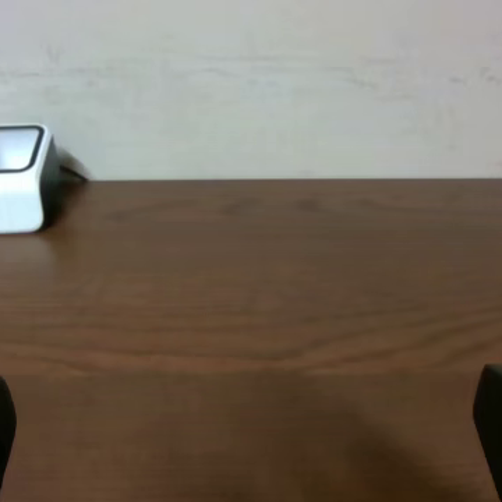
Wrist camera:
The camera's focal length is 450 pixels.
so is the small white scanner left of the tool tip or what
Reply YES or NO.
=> YES.
